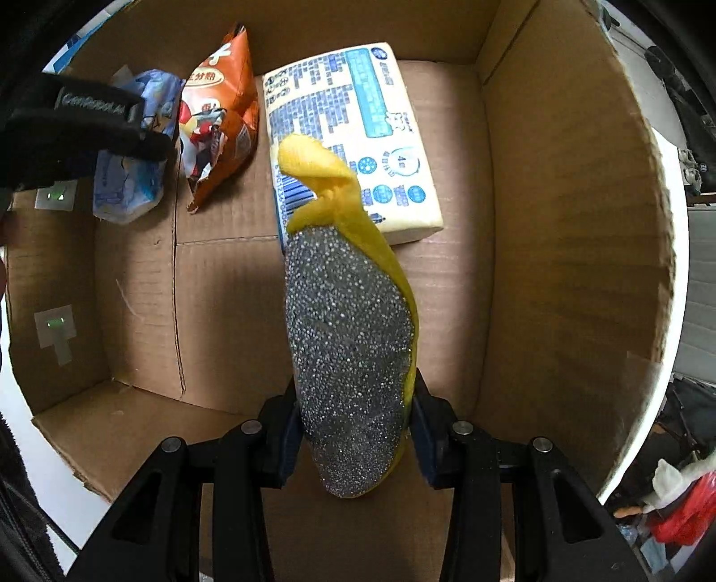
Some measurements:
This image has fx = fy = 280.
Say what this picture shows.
A black gripper is holding a grey and yellow sole-shaped item above a cardboard box with a few packaged goods in it.
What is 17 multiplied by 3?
It's 51.
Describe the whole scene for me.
A black two-fingered gripper holds a grey speckled, sole-shaped item with yellow edging over an open cardboard box. Inside the box are a white and blue package, an orange snack bag and a blue clear-looking package. Outside the box on the right, some clutter is visible, including something bright red.
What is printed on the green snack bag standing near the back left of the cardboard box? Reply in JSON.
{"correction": "The snack bag near the back left is orange, not green.", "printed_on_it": "white lettering and a colourful picture"}
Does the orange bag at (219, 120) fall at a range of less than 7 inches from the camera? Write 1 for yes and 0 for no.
1
